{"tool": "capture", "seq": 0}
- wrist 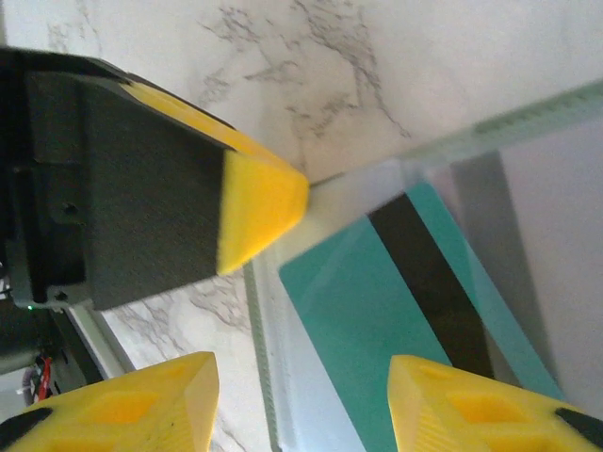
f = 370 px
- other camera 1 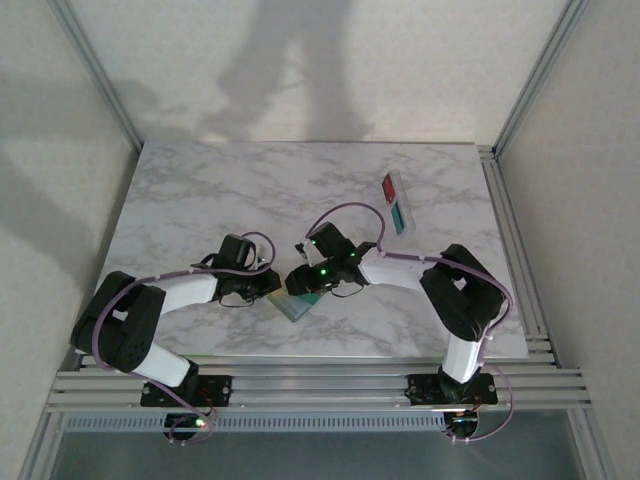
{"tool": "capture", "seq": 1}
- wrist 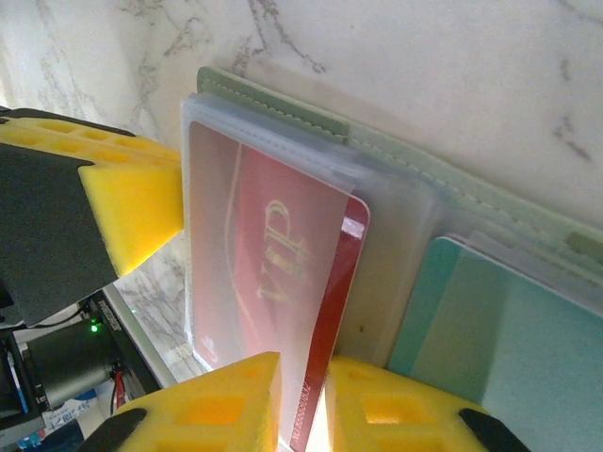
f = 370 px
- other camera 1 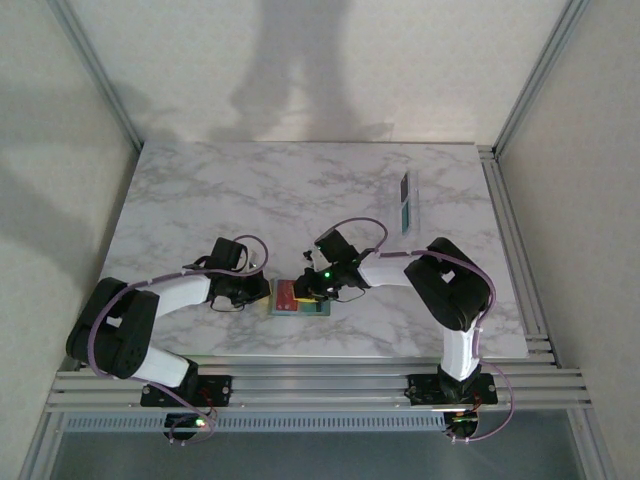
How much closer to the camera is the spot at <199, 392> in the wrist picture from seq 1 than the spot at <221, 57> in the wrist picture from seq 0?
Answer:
10 cm
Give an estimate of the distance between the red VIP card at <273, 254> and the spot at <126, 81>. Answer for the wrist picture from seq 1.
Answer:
~13 cm
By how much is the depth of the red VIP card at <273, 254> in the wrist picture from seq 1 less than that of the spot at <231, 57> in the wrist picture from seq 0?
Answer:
7 cm
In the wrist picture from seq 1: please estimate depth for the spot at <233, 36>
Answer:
~10 cm
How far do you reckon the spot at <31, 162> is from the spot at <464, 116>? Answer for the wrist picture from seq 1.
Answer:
~10 cm
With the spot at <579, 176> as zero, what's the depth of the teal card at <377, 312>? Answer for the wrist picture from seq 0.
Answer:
~2 cm
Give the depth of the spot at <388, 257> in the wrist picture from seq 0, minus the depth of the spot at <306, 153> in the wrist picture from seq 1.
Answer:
4 cm
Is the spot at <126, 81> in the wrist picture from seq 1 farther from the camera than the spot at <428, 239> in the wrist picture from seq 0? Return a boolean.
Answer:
true
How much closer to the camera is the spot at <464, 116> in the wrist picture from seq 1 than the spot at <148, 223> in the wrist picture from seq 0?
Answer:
3 cm
